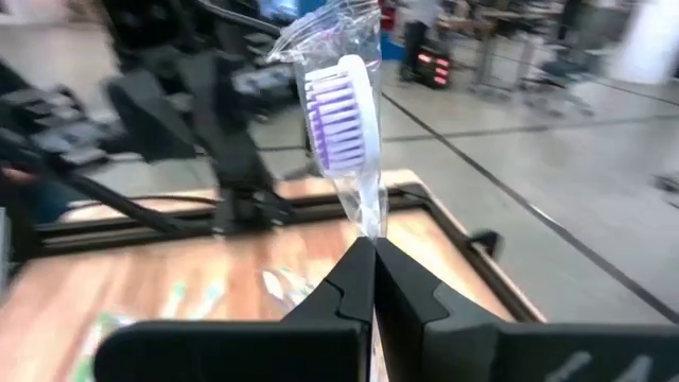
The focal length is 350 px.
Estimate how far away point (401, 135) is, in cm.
338.9
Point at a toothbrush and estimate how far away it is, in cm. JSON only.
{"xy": [341, 102], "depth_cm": 10.4}
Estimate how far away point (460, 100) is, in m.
4.440
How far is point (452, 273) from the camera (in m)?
0.572
